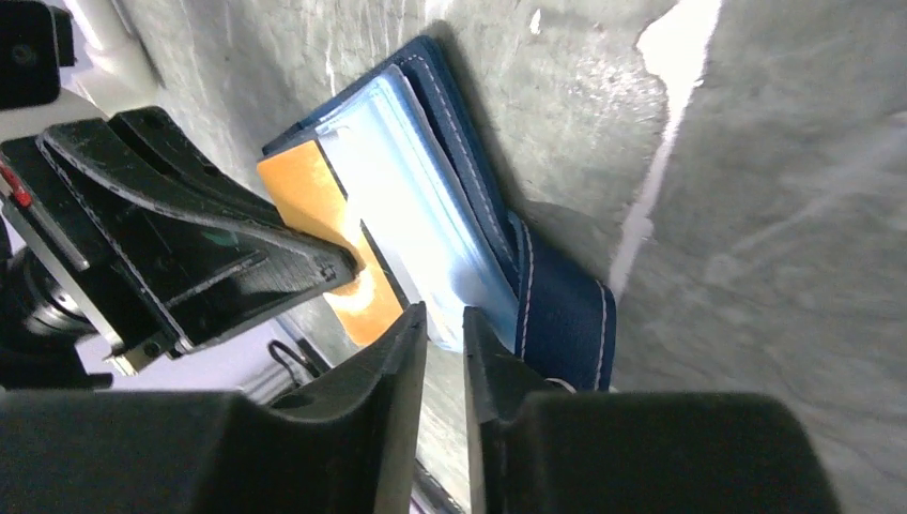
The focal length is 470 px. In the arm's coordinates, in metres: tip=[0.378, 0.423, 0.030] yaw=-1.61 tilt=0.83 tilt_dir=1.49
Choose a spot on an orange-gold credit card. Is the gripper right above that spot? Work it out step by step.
Orange-gold credit card: pixel (367, 300)
Where the gripper would land: (452, 307)
Error right in the image ≈ -0.040 m
Error up in the image ≈ -0.027 m
Image right, in the arm's axes = (cos(yaw), sin(yaw)) = (cos(-1.61), sin(-1.61)) = (-0.039, -0.999)
Image up, in the arm's axes = (-sin(yaw), cos(yaw)) = (0.999, -0.039)
Move = error right × image right + error up × image up = -0.040 × (-0.039, -0.999) + (-0.027) × (0.999, -0.039) = (-0.025, 0.041) m
Goal = tip + move = (0.378, 0.423) + (-0.025, 0.041) = (0.353, 0.464) m
Distance to move = √((-0.025)² + 0.041²) = 0.048 m
Lined up (within 0.02 m)? 0.048 ≥ 0.02, so no
